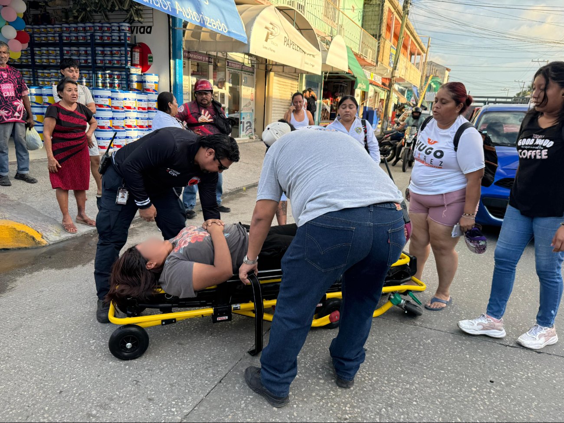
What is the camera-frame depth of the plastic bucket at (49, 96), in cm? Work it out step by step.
Edges: (48, 86), (48, 104)
True size across the line of sight ≈ 34.6 cm
Apparent size = 104 - 86 = 18 px
Focal length ≈ 380 px
Distance from the camera = focal length × true size / apparent size = 380 × 34.6 / 18 = 730.4 cm
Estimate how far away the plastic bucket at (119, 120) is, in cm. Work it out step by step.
Edges: (118, 109), (118, 128)
True size across the line of sight ≈ 36.2 cm
Apparent size = 128 - 109 = 19 px
Distance from the camera = focal length × true size / apparent size = 380 × 36.2 / 19 = 724.0 cm
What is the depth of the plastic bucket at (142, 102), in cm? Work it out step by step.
Edges: (142, 92), (141, 110)
True size across the line of sight ≈ 36.8 cm
Apparent size = √((142 - 141)² + (110 - 92)²) = 18 px
Distance from the camera = focal length × true size / apparent size = 380 × 36.8 / 18 = 776.9 cm
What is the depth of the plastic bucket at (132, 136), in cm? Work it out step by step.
Edges: (126, 127), (126, 144)
True size across the line of sight ≈ 33.2 cm
Apparent size = 144 - 127 = 17 px
Distance from the camera = focal length × true size / apparent size = 380 × 33.2 / 17 = 742.1 cm
